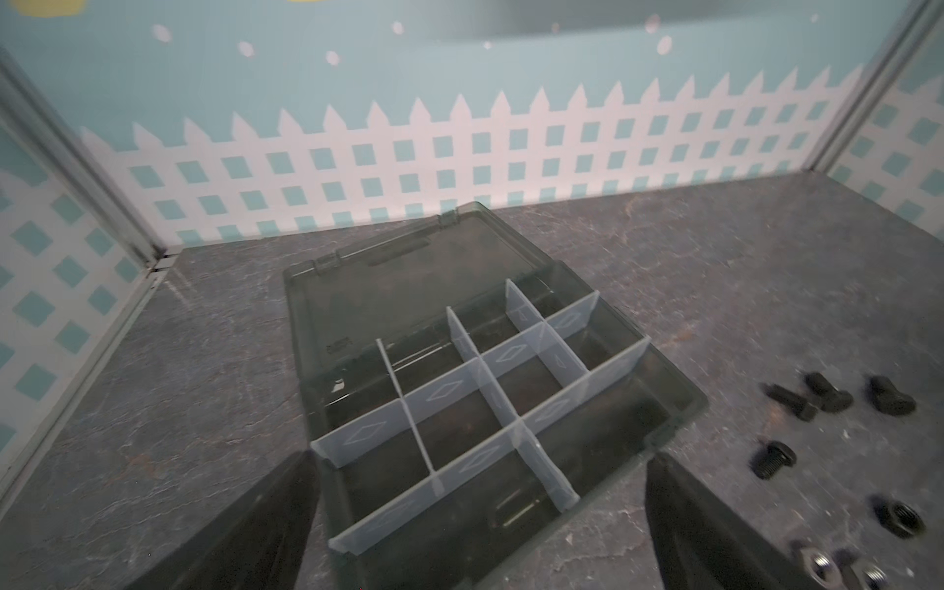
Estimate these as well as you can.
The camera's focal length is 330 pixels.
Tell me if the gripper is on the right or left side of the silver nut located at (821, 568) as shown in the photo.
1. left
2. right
1.
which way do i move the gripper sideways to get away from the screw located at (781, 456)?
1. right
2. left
2.
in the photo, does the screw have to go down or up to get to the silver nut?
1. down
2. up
1.
